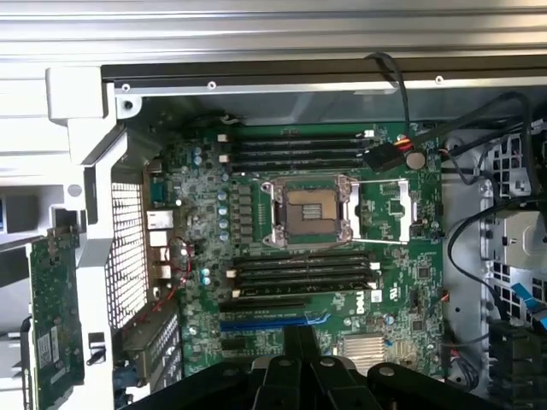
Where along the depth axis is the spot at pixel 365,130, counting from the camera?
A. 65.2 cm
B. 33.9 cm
B
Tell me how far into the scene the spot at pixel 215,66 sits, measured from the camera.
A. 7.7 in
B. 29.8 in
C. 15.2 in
A
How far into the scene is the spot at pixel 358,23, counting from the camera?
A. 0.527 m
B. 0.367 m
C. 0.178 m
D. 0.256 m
B
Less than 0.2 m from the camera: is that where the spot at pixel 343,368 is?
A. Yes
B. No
A
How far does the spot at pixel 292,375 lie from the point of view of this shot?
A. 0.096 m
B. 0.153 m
A
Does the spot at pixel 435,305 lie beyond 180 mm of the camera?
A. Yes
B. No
A
